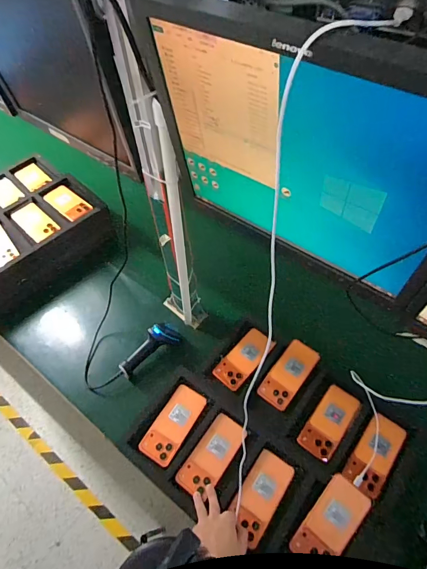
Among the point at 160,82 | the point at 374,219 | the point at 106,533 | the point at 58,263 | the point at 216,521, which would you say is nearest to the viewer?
the point at 374,219

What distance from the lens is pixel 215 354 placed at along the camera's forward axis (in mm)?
914

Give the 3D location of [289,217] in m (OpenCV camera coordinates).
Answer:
(0.103, -0.092, 0.492)

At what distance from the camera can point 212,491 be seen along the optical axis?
70.2 cm

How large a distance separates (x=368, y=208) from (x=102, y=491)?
144.3 centimetres

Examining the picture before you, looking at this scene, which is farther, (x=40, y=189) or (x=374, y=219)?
(x=40, y=189)

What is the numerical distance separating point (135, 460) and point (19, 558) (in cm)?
99.4

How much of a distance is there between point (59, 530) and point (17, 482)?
27.7 centimetres

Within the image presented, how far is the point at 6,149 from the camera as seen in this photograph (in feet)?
4.478

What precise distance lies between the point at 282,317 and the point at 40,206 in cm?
79.6

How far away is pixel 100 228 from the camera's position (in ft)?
3.597

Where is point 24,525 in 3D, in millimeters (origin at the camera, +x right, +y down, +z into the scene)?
(-715, 911, 1371)

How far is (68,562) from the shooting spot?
4.219ft

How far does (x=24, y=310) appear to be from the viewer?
1026mm

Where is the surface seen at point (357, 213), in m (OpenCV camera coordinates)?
(0.159, -0.078, 0.400)

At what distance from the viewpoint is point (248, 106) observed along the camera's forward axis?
15.07 inches

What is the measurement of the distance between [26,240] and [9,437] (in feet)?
3.326

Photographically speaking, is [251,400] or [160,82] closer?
[160,82]

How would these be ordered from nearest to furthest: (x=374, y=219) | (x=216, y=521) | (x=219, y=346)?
1. (x=374, y=219)
2. (x=216, y=521)
3. (x=219, y=346)

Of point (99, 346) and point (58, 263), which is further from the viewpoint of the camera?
point (58, 263)

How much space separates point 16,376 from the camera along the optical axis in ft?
5.781

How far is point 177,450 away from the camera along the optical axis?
75.3 cm

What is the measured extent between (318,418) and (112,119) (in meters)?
0.712
